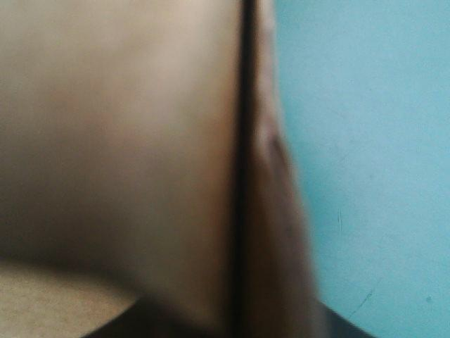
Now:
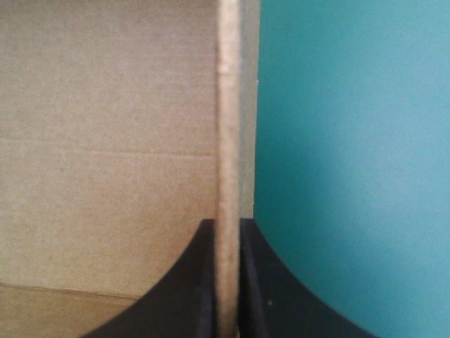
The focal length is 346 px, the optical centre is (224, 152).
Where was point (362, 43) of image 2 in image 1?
out of view
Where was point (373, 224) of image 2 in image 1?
[376, 76]
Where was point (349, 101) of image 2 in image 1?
out of view
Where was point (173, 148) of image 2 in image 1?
out of view
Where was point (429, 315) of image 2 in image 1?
[425, 163]
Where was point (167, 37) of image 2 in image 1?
out of view
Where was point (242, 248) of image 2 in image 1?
on the gripper
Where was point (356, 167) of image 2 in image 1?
[363, 12]
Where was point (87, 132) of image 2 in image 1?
out of view
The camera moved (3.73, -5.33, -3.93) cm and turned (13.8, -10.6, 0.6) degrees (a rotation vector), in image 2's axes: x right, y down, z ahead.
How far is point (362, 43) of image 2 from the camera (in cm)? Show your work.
Same point in image 1: out of view, so can't triangulate
Depth by eye ≈ 31.0 cm
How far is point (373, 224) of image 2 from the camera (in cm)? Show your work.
Same point in image 1: (376, 76)
Lens distortion: small
With the camera's turn undone = (376, 76) rotated by (-13.8, 10.6, -0.6) degrees = (455, 155)
Parallax in x = 455 - 373 = 82 px
Pixels from centre = 455 - 224 = 231 px
Depth = (focal length * move right - pixels from centre * move ahead) / parallax = (346 * 3.73 - 231 * (-3.93)) / 82 = (1290.58 - (-907.83)) / 82 = 2198.41 / 82 = 26.8 cm
